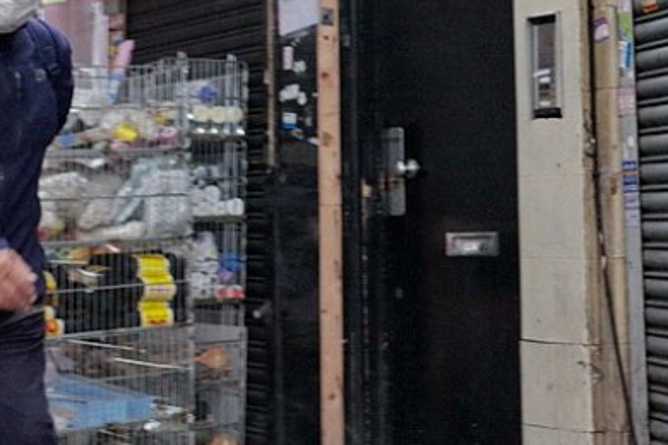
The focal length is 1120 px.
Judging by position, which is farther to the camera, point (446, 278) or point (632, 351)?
point (446, 278)

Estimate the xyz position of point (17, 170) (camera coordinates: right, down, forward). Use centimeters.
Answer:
(-86, -15, 314)

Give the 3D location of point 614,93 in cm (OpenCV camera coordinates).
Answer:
(108, -50, 419)

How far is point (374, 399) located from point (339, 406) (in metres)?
0.21

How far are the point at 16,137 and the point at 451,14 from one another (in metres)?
2.83

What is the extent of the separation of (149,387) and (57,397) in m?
0.45

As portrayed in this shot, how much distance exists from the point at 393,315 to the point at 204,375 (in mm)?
1016

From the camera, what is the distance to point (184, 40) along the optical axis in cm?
686

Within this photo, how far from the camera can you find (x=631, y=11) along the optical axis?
417cm

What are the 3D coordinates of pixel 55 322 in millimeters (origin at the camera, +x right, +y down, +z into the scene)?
(-1182, 424, 4955)

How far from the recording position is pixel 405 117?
18.6 ft

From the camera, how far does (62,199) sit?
507 centimetres

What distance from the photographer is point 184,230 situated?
539 centimetres

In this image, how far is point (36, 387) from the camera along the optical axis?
3081 millimetres

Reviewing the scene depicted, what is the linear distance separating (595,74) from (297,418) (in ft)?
7.89

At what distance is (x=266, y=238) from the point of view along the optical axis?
5966 mm

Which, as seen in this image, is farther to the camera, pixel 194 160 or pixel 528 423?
pixel 194 160

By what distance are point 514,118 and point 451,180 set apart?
0.49m

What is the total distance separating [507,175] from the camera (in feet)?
16.9

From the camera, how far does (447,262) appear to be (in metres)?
5.45
